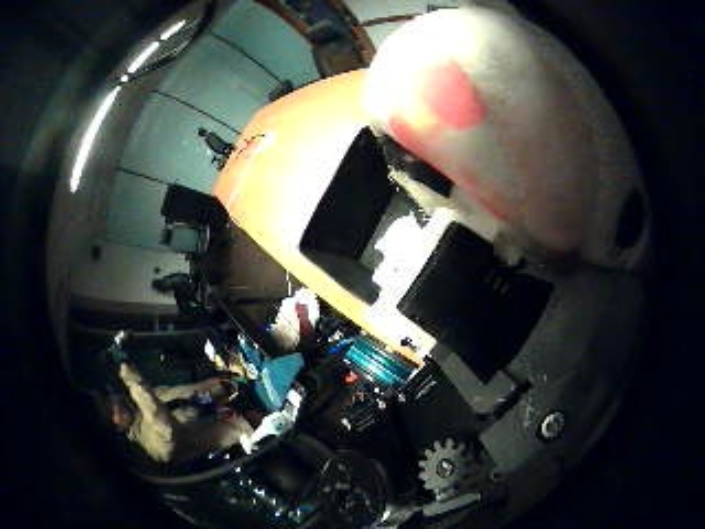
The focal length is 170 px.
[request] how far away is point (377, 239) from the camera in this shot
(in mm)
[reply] 526
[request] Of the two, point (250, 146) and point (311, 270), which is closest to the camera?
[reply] point (311, 270)
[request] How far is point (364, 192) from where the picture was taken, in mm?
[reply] 393
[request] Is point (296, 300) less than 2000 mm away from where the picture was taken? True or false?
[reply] true
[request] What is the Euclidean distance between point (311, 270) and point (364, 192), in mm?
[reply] 382
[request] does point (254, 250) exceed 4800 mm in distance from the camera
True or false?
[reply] false
